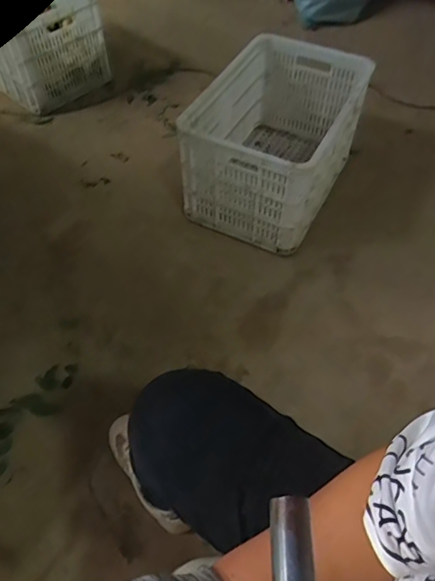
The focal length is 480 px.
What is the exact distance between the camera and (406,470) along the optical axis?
0.326 meters

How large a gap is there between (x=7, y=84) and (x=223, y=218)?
953mm

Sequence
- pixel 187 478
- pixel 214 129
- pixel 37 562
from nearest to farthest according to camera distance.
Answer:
pixel 187 478 → pixel 37 562 → pixel 214 129

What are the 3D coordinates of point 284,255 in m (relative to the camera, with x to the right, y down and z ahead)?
(0.174, -0.091, 1.245)

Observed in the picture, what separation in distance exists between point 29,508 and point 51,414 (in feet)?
0.612

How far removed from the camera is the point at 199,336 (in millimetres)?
1128

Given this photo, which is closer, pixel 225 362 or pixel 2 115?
pixel 225 362

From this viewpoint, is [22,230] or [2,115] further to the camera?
[2,115]

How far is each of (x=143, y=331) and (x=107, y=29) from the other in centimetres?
131.7

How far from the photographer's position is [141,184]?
4.714 feet

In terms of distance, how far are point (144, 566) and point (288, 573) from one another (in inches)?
30.17

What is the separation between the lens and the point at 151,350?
1102 millimetres

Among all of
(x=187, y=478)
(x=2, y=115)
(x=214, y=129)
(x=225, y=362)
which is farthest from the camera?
(x=2, y=115)

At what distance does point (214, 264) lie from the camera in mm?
1245

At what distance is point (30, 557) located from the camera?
871mm

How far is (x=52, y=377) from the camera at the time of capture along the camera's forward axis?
105.8cm

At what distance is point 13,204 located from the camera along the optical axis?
4.660 feet

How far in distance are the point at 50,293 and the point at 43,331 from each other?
15.0cm

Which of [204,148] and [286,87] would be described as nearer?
[204,148]

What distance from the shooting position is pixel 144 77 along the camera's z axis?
1.748 m

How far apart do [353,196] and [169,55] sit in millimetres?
903

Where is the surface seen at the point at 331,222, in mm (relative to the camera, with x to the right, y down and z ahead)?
(336, -200, 1414)

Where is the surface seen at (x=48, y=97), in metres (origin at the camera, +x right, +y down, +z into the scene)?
(-0.572, -0.649, 1.619)
